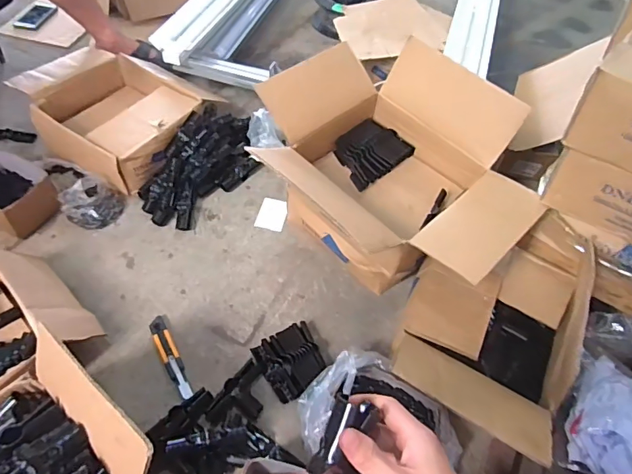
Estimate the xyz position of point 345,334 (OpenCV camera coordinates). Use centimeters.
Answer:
(6.3, 20.5, 99.0)

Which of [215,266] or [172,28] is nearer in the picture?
[215,266]

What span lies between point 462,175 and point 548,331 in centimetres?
35.4

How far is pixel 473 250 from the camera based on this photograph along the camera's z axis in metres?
0.797

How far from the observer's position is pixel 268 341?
0.936 meters

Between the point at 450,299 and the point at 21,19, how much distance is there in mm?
1643

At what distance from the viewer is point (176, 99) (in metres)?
1.206

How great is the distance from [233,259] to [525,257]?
636 millimetres

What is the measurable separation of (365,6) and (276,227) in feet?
2.848

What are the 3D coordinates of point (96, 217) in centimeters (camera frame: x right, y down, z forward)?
(-51.2, -4.5, 109.2)

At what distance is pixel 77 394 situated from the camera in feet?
2.155

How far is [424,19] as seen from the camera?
1.462 metres

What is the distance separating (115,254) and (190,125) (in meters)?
0.361

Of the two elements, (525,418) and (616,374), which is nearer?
(525,418)

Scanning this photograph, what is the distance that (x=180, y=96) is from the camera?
121.2 centimetres

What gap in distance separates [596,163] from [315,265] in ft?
1.920

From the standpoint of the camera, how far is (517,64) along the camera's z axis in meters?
1.608

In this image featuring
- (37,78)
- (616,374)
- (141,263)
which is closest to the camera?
(616,374)

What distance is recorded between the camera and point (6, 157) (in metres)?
1.144

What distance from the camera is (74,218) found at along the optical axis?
108.5 cm

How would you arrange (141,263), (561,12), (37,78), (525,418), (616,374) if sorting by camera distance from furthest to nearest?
1. (561,12)
2. (37,78)
3. (141,263)
4. (616,374)
5. (525,418)

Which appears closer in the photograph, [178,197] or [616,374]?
[616,374]

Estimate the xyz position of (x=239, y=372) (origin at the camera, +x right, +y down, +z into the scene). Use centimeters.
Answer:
(-14.7, 26.0, 89.5)
